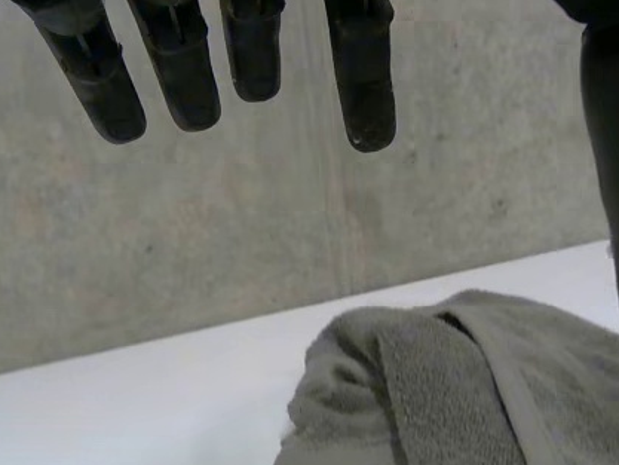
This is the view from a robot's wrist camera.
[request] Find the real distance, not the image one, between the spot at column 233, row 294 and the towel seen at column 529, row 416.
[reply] 41.7 centimeters
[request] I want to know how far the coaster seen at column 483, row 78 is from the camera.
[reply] coaster not visible
